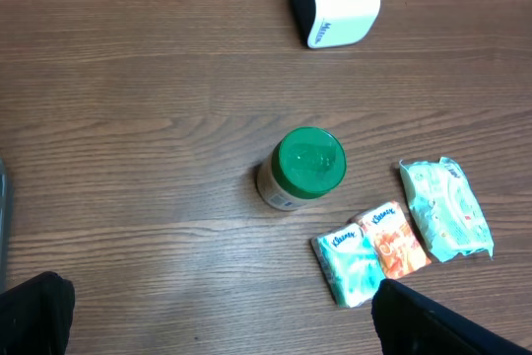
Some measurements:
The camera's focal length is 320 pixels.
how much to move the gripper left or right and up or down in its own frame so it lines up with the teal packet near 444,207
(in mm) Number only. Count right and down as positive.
(254, 116)
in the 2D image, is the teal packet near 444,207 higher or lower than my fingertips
higher
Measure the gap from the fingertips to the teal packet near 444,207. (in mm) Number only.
367
